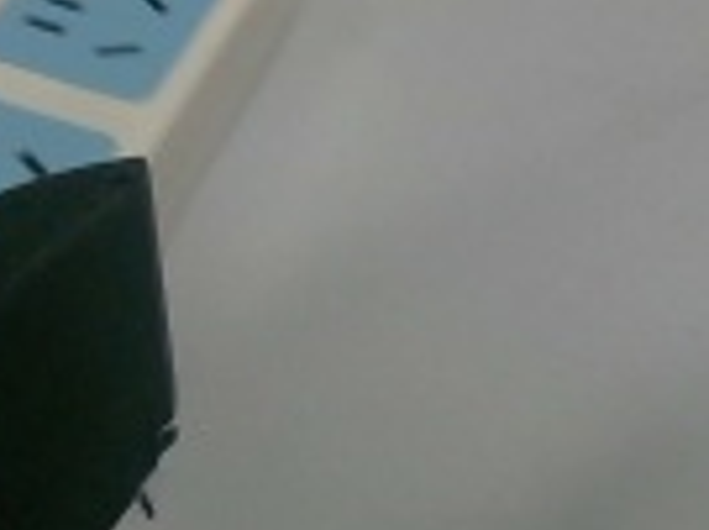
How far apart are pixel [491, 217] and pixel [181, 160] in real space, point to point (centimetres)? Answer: 6.3 cm
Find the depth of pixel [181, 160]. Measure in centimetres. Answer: 22.3 cm
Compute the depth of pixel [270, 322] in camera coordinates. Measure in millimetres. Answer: 226 mm
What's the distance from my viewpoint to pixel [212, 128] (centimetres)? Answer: 23.4 cm
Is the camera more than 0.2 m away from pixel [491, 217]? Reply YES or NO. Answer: YES
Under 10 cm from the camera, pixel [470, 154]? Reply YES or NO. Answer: NO
